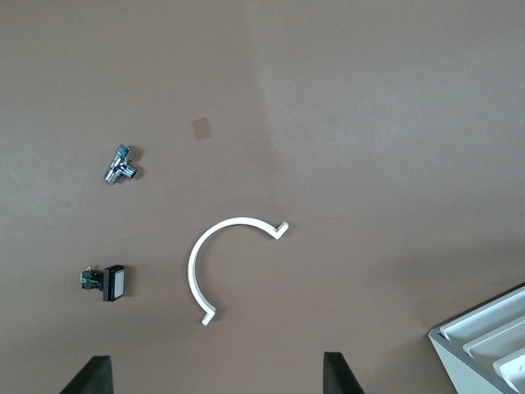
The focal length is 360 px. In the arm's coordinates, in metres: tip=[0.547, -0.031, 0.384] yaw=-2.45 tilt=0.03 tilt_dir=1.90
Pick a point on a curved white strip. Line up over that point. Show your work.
Curved white strip: at (238, 221)
Going straight down, the gripper lands at: (238, 237)
Offset right in the picture: about 0.000 m
Offset up in the picture: about 0.026 m
Picture right, in the arm's axes = (cos(yaw), sin(yaw)) = (cos(-2.45), sin(-2.45)) = (-0.770, -0.638)
Picture up, in the arm's axes = (-sin(yaw), cos(yaw)) = (0.638, -0.770)
Move = offset right * picture right + offset up * picture up = 0.000 * (-0.770, -0.638) + 0.026 * (0.638, -0.770) = (0.017, -0.020) m
New position = tip + move = (0.547, -0.031) + (0.017, -0.020) = (0.564, -0.051) m
Length of the move = sqrt(0.017^2 + (-0.020)^2) = 0.026 m
Lined up to begin with (within 0.02 m)? 0.026 >= 0.02, so no
